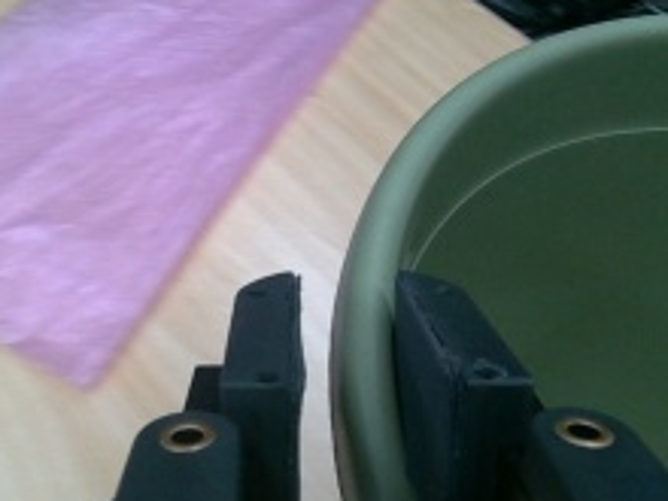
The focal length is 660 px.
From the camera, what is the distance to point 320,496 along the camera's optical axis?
28.0 cm

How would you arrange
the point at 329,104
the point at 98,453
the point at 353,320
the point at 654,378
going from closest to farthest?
the point at 353,320 < the point at 654,378 < the point at 98,453 < the point at 329,104

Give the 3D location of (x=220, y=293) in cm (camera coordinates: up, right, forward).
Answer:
(-2.2, -5.9, 33.8)

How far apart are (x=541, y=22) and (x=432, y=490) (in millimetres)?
1798

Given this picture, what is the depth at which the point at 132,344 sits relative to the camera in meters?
0.31

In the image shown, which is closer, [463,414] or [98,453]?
[463,414]

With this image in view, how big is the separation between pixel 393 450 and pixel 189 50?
16.67 inches

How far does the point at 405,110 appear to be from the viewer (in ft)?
1.47

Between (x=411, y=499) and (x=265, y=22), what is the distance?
1.498 feet

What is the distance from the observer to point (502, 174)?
0.567ft

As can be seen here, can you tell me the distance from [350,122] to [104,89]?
16.2 centimetres

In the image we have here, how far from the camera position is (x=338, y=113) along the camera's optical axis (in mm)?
438

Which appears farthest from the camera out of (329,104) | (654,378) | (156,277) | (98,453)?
(329,104)

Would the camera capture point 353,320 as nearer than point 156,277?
Yes

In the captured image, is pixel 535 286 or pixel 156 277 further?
pixel 156 277

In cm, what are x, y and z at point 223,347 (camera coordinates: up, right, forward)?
(-4.8, -5.5, 31.8)

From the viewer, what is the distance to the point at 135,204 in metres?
0.37

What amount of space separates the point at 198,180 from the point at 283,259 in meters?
0.07

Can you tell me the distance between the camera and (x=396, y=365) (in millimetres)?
96

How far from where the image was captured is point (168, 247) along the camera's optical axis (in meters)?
0.35

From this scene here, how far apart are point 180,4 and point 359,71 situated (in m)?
0.15

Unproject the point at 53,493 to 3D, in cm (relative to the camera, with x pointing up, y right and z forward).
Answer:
(-10.2, -11.8, 26.5)

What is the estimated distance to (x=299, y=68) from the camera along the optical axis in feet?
1.52
